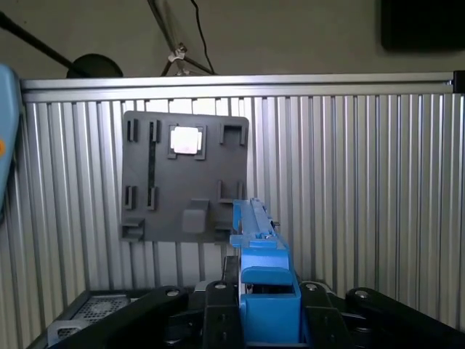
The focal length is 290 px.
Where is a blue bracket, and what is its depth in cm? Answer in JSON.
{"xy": [270, 315], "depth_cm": 9.3}
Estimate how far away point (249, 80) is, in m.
0.481
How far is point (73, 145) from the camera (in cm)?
47.2
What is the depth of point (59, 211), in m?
0.477
